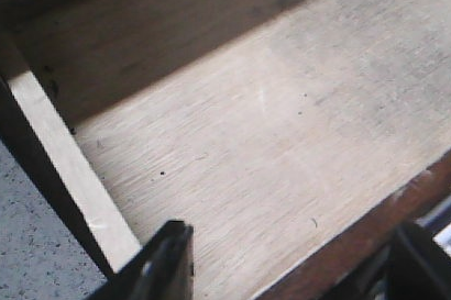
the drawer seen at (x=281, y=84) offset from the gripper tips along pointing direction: 15.1 cm.
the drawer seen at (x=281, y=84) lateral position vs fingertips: Left: 0.2 cm.
